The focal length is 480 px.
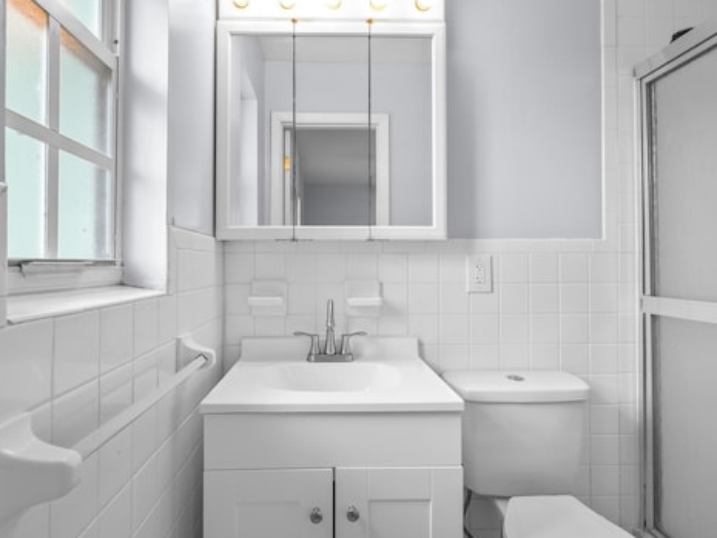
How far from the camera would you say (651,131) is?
1623mm

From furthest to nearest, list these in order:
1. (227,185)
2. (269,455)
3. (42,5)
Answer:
(227,185) > (269,455) > (42,5)

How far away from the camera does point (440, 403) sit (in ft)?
3.55

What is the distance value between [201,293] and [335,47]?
2.94ft

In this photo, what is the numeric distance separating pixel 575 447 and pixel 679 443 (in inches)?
15.5

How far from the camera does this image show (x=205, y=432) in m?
1.06

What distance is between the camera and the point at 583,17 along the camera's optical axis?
165cm

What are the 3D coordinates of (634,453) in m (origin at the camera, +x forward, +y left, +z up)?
(1.64, -0.91, -0.61)

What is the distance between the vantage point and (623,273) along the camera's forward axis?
1645 millimetres

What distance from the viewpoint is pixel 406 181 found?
1548 millimetres

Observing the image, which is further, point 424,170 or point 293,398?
point 424,170

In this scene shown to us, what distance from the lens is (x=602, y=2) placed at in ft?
5.42

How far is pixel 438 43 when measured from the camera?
5.00 ft

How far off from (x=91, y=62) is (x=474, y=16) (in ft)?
4.03

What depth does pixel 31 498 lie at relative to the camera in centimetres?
44

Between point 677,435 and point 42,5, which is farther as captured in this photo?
point 677,435

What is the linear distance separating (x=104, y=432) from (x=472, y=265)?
4.08 feet

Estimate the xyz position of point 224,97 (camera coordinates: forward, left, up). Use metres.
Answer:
(1.49, 0.43, 0.55)

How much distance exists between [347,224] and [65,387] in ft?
3.38

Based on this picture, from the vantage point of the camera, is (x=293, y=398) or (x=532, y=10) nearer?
(x=293, y=398)

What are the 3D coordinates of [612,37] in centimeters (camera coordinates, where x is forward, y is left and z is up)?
(165, -86, 79)

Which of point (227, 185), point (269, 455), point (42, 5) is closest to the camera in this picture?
point (42, 5)

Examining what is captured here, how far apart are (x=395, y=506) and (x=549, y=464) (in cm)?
55
